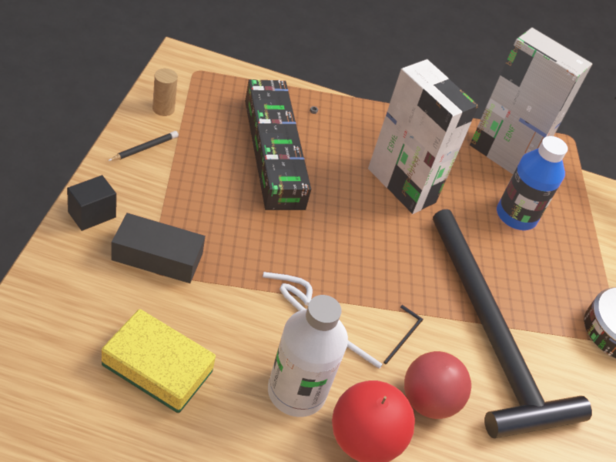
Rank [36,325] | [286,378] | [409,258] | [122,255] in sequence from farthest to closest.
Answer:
[409,258] → [122,255] → [36,325] → [286,378]

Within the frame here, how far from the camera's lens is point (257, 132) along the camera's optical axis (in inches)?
41.41

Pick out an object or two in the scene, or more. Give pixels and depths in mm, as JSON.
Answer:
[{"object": "box", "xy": [276, 145], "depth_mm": 1034}, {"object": "block", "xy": [157, 248], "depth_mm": 908}]

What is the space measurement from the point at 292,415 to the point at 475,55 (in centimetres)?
186.4

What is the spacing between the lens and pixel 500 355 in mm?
917

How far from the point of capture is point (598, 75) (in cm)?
255.1

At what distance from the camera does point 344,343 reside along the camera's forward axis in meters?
0.79

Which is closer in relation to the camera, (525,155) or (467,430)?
(467,430)

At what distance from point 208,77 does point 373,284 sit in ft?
1.26

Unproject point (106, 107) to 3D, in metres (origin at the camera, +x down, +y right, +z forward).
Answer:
(-0.299, -0.487, 2.077)

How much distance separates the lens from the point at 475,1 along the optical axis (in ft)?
8.84

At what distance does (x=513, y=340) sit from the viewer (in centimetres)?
92.3

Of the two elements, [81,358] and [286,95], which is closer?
[81,358]

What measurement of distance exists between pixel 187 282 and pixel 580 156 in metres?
1.63

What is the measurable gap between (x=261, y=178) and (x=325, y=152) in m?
0.11

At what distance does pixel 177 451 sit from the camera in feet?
2.62

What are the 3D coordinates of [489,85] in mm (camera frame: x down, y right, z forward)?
(-408, 510, 2417)

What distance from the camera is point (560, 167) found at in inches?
39.74
